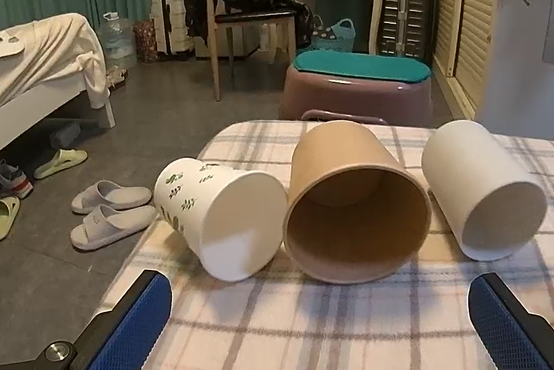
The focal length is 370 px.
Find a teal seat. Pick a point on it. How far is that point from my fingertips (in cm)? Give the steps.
Where the fingertips would meet: pixel (317, 266), depth ≈ 13.1 cm
Teal seat: pixel (314, 61), depth ≈ 81.7 cm
Forward = object depth - fingertip depth = 81.7 - 13.1 = 68.6 cm
Right of the fingertips ≈ -0.9 cm
Down from the fingertips ≈ -29.0 cm
Straight-line distance = √(forward² + right² + down²) = √(68.6² + (-0.9)² + (-29.0)²) = 74.5 cm
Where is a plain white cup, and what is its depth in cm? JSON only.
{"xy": [491, 203], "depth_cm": 22.5}
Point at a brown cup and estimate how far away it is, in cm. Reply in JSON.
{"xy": [356, 221], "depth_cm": 27.0}
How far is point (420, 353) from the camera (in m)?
0.18
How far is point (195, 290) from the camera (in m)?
0.22
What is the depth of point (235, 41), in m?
2.39
